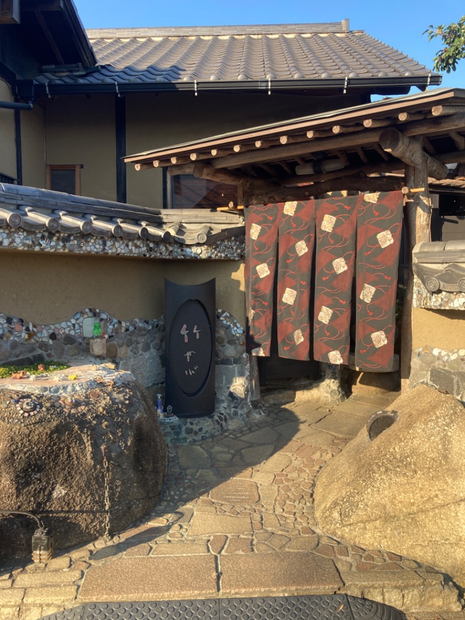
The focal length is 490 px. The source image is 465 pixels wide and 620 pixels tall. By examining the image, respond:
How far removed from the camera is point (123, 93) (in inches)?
323

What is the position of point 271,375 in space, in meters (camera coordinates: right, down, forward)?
(0.65, 1.09, 8.12)

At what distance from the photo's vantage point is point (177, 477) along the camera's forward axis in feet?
18.2

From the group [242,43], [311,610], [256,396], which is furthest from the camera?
[242,43]

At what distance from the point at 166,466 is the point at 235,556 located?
4.88 ft

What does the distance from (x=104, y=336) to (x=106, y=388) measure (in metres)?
1.60

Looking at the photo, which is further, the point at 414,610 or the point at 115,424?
the point at 115,424

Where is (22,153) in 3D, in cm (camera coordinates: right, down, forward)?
(-347, -259, 809)

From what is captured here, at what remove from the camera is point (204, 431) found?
6.69 meters

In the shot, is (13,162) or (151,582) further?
(13,162)

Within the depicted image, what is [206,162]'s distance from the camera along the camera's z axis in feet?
21.1

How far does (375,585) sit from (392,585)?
0.42ft

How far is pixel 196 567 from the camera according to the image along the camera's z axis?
3.98 metres

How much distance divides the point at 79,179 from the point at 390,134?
19.1 feet

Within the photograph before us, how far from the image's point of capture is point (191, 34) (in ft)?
40.2

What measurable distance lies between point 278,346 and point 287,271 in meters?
1.01

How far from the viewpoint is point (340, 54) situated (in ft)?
31.8

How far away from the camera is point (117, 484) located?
4391mm

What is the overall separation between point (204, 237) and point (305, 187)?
5.50 ft

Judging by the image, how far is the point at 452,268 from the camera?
15.5 ft

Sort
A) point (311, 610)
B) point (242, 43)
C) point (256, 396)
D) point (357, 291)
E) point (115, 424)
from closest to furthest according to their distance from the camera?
1. point (311, 610)
2. point (115, 424)
3. point (357, 291)
4. point (256, 396)
5. point (242, 43)

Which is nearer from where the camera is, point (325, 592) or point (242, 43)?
point (325, 592)

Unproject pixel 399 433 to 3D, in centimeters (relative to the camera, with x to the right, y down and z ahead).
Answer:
(153, 113, 448)
